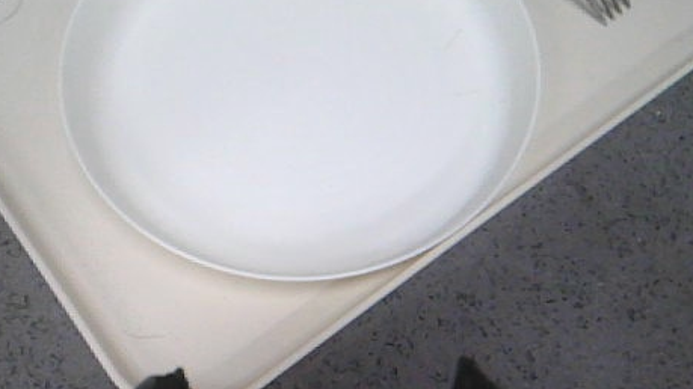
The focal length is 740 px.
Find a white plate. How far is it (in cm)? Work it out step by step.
Position in the image: (295, 104)
Endpoints: (64, 106), (535, 106)
Span in pixels = 535 - 64 = 471 px
Real span ≈ 18.3 cm
Depth = focal length × real span / span in pixels = 740 × 18.3 / 471 = 28.8 cm
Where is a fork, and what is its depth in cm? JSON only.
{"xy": [607, 0], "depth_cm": 32.5}
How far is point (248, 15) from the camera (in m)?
0.322
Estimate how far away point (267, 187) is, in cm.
29.1
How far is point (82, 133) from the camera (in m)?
0.286
